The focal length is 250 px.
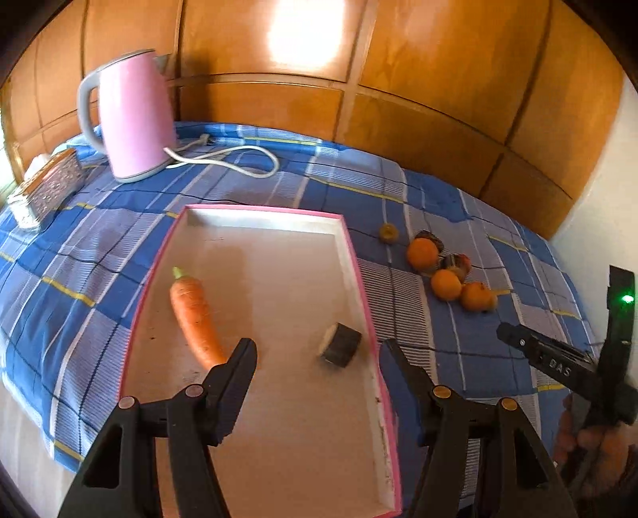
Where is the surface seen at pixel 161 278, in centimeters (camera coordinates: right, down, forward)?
(-14.2, 0.1, 19.2)

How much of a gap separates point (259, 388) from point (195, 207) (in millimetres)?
204

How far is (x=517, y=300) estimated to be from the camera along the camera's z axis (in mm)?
273

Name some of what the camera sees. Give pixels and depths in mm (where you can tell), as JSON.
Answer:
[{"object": "pink kettle", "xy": [130, 116]}, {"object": "patterned box", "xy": [54, 185]}, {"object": "white cord", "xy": [239, 157]}, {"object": "pink-rimmed white tray", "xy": [355, 255]}, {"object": "carrot", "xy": [193, 315], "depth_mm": 166}]

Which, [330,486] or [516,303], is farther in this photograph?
[516,303]

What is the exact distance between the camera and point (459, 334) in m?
0.234

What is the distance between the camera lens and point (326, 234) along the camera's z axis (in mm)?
289

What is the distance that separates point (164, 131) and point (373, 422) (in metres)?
0.501

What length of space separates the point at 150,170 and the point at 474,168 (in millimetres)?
673

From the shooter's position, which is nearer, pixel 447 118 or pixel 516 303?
pixel 516 303

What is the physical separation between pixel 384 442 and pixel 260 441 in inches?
3.40

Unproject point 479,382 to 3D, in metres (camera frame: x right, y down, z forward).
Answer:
(0.169, 0.109, 0.196)

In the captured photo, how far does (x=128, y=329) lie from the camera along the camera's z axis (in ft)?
0.571

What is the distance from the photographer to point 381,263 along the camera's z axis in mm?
286

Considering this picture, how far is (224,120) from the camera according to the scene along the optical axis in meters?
0.427

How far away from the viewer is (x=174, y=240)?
219 millimetres

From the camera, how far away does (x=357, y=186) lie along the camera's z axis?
387mm

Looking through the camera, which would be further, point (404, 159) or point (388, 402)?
point (404, 159)
